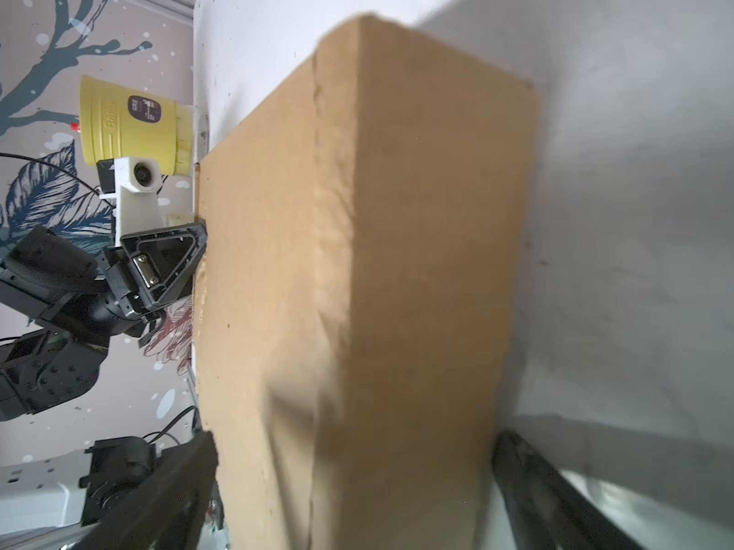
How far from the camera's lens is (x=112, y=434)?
2.168 feet

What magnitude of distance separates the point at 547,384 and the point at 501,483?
0.032 m

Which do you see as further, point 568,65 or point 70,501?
point 70,501

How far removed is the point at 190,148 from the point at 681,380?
57.1cm

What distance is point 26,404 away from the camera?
0.972 ft

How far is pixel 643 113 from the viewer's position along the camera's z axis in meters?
0.069

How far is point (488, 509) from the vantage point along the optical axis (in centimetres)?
10.3

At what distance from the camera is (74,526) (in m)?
0.351

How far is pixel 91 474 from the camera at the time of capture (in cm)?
36.6

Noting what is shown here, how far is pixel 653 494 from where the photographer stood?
71 millimetres

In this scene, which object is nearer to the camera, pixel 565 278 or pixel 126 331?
pixel 565 278

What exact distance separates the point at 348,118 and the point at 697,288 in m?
0.076

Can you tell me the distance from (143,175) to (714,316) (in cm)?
39.5

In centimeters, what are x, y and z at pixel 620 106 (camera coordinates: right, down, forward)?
(5.8, -3.6, 7.2)

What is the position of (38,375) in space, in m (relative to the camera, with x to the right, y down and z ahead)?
(-0.323, 0.093, 0.294)

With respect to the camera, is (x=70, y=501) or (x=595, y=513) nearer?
(x=595, y=513)

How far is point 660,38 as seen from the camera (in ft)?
0.219

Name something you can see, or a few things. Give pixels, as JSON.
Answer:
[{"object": "paper box", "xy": [347, 285]}]
